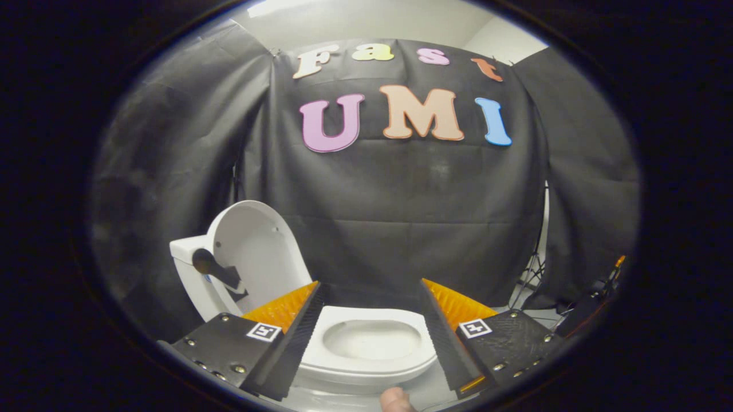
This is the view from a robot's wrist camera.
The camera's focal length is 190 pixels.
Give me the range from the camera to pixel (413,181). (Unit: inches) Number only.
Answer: 31
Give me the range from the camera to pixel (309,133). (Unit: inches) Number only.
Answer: 32
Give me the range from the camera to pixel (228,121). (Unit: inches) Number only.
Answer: 22
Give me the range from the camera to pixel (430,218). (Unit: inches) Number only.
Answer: 31
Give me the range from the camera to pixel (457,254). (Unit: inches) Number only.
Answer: 30
